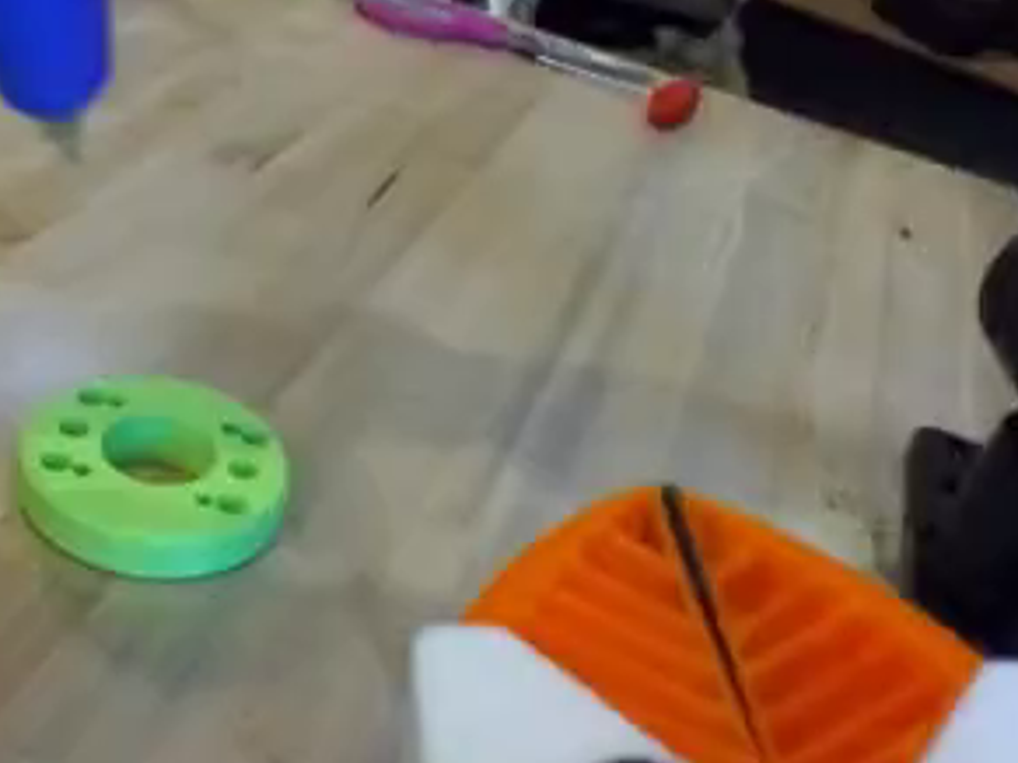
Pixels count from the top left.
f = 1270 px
the green disc at (152, 467) span across (cm)	8.4
the green disc at (152, 467) z distance from camera (cm)	43.6
